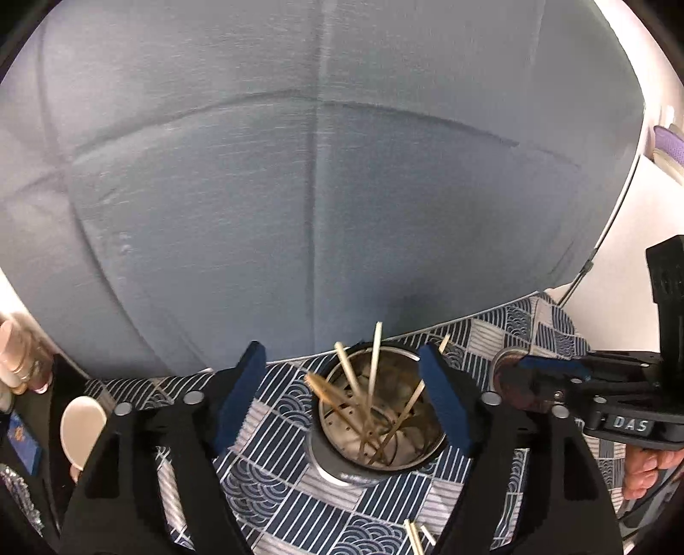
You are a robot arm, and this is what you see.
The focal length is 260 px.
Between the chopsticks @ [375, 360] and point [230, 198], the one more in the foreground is point [230, 198].
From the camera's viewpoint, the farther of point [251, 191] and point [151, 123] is point [251, 191].
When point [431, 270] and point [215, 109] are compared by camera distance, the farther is point [431, 270].
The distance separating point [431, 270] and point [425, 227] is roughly 72 mm.
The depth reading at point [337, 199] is 188 mm.
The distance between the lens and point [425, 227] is 238 mm.
